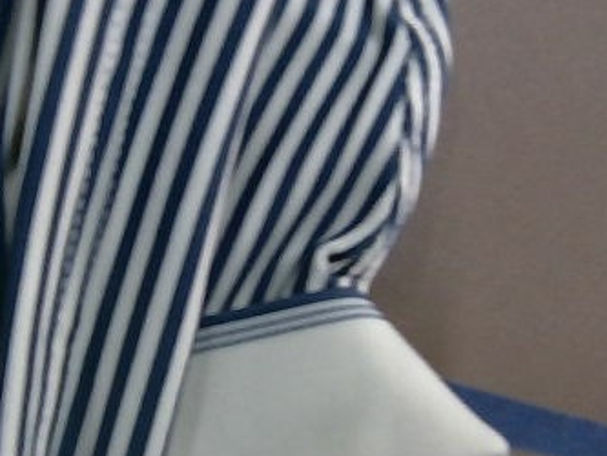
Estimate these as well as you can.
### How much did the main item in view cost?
Can't tell from the photo.

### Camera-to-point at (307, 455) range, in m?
around 0.154 meters

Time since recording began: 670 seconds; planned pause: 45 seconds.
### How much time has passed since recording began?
670 seconds

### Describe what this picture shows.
A blurry close-up of navy and white striped fabric, probably a shirt, with a plain pale section edged in navy stripes, against a grey-brown surface with a strip of blue at the lower right.

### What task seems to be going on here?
Possibly handling or folding clothing.

